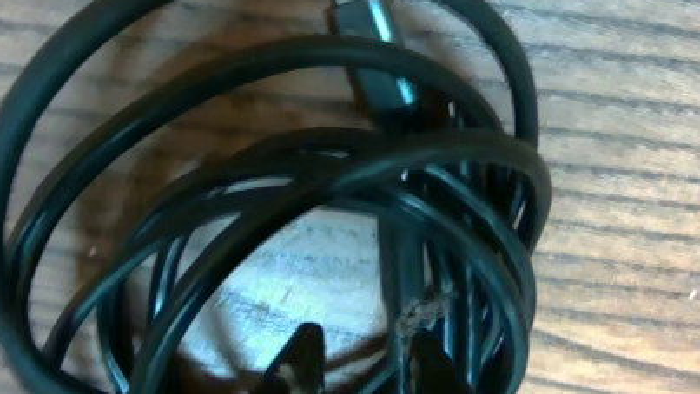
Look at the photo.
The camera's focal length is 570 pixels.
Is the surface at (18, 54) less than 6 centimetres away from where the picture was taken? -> no
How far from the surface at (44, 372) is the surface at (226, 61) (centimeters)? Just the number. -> 6.6
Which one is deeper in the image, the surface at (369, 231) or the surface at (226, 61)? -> surface at (369, 231)
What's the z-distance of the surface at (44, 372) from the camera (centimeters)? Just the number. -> 10.8
